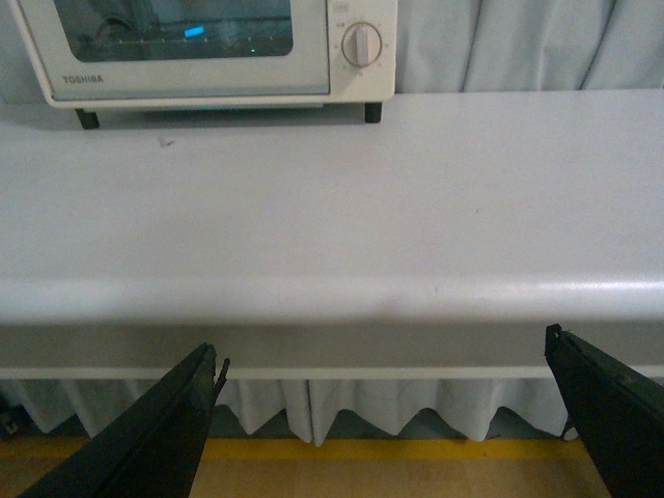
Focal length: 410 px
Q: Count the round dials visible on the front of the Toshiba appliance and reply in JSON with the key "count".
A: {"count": 1}
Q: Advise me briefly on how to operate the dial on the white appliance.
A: Grip its raised ridge and turn gently.
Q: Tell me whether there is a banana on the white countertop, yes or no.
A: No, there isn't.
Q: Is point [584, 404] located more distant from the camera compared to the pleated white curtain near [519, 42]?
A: no
